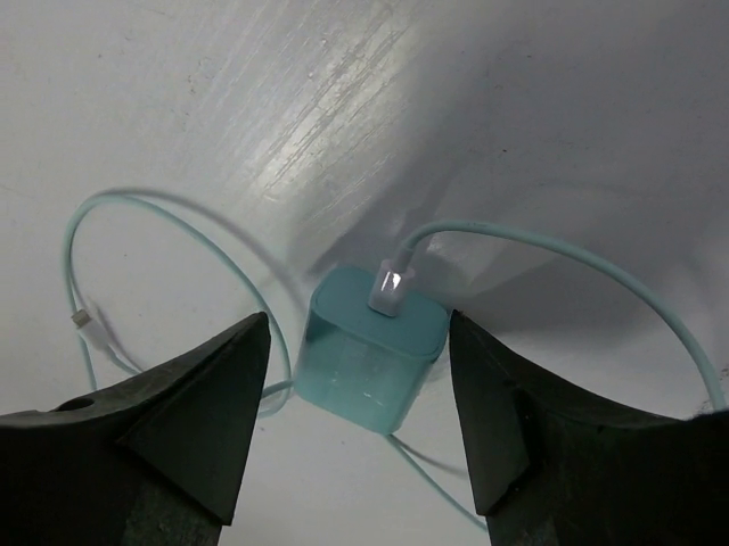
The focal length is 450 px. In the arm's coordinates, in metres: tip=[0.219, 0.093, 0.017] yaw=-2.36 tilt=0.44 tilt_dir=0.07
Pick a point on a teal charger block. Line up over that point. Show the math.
Teal charger block: at (366, 361)
Spot straight below the gripper: (357, 326)
Offset right in the image ≈ 0.009 m
Offset up in the image ≈ 0.002 m
Image right, in the arm's axes = (cos(yaw), sin(yaw)) = (cos(-2.36), sin(-2.36)) = (-0.710, -0.704)
Image up, in the arm's axes = (-sin(yaw), cos(yaw)) = (0.704, -0.710)
Move = offset right × image right + offset up × image up = 0.009 × (-0.710, -0.704) + 0.002 × (0.704, -0.710) = (-0.005, -0.008) m
New position = tip + move = (0.219, 0.093) + (-0.005, -0.008) = (0.214, 0.085) m
Distance to move = √((-0.005)² + (-0.008)²) = 0.009 m
Lined up already (within 0.02 m)? 0.009 < 0.02, so yes
